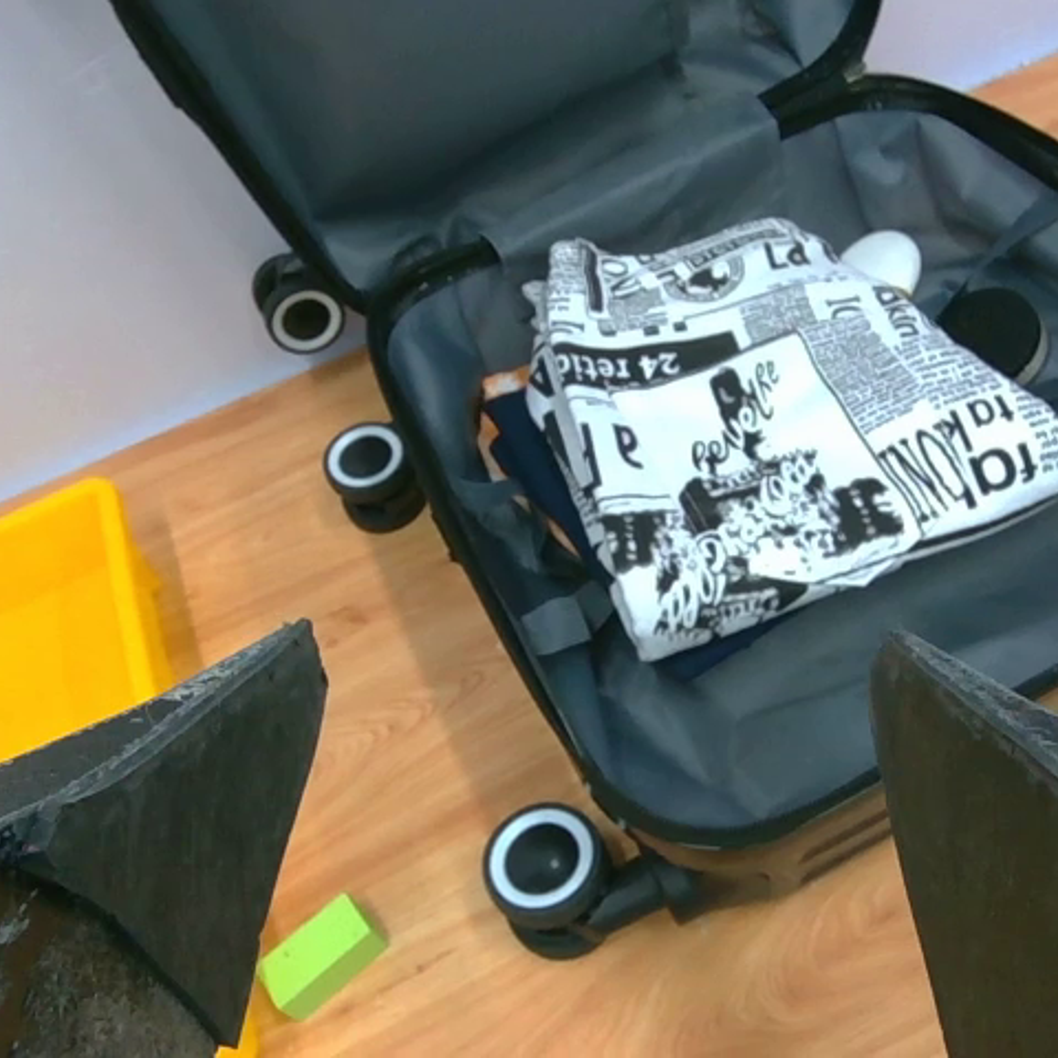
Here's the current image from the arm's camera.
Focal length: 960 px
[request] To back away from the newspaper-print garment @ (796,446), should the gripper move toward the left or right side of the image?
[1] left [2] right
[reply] 1
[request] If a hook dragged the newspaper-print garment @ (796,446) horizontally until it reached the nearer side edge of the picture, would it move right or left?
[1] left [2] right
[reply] 2
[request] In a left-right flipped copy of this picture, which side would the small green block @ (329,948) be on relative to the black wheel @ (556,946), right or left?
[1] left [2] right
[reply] 2
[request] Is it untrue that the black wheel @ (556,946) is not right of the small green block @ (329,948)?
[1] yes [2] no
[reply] 1
